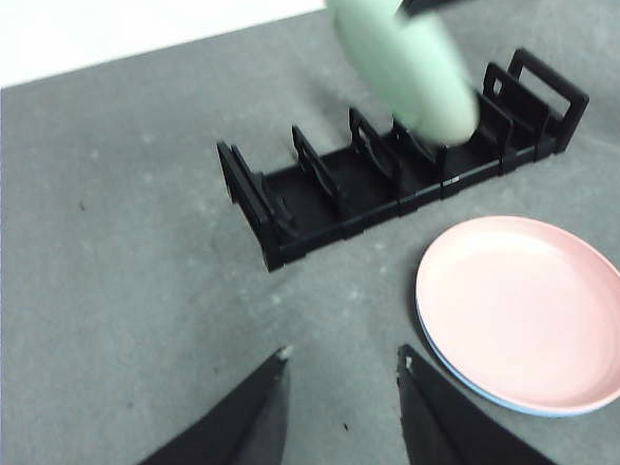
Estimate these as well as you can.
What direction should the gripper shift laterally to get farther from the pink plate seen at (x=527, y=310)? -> Left
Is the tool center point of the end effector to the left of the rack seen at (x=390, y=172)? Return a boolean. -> True
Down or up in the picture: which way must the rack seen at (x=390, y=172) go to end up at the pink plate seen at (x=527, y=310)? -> Down
